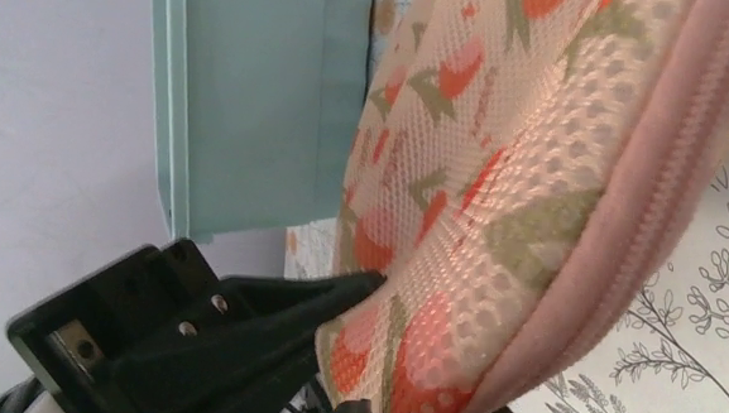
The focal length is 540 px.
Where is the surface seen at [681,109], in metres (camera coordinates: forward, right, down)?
(0.061, 0.037, -0.012)

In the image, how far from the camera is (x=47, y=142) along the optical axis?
23.95 inches

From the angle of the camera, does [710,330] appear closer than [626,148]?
No

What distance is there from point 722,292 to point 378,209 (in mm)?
122

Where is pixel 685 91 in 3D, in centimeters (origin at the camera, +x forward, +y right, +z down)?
(6.1, 3.8, -1.4)

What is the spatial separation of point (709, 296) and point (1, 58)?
0.646 metres

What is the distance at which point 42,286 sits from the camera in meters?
0.645

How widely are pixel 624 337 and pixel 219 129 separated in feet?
0.916

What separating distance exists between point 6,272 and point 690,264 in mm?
680

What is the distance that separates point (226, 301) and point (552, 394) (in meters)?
0.153

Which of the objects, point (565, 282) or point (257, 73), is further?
point (257, 73)

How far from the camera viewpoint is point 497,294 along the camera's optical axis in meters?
0.072

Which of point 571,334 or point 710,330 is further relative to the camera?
point 710,330

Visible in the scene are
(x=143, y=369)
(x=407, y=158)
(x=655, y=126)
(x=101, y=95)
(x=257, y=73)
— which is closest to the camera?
(x=655, y=126)

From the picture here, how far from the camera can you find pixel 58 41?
1.928ft

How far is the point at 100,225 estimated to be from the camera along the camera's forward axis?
2.136 ft

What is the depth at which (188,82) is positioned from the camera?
353mm

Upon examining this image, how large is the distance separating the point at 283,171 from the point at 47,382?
252 mm

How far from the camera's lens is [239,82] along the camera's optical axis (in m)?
0.371

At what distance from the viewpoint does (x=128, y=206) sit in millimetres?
657

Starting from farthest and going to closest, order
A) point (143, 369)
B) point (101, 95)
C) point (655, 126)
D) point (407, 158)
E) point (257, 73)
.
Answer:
point (101, 95), point (257, 73), point (407, 158), point (143, 369), point (655, 126)

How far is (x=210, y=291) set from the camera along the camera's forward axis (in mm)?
207

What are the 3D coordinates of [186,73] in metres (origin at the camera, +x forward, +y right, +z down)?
(0.350, -0.109, -0.081)
